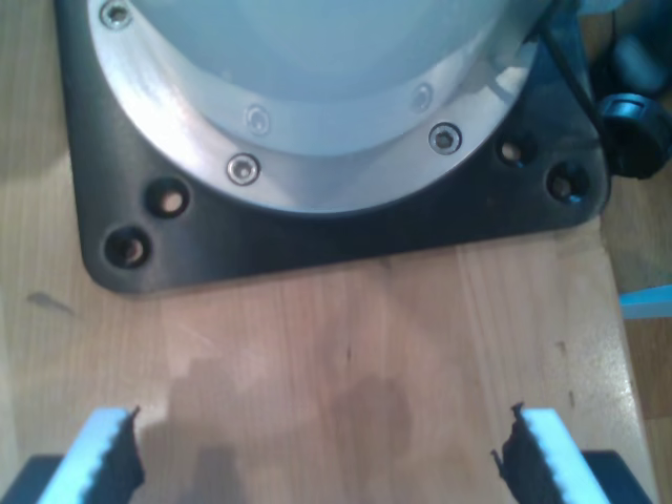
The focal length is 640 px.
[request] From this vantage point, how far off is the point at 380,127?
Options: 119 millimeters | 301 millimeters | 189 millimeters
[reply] 119 millimeters
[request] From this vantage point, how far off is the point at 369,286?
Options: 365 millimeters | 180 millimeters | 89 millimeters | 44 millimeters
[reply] 180 millimeters
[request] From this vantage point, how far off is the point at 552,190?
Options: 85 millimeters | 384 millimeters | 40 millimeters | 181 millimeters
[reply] 181 millimeters
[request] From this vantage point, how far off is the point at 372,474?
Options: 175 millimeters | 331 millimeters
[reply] 175 millimeters
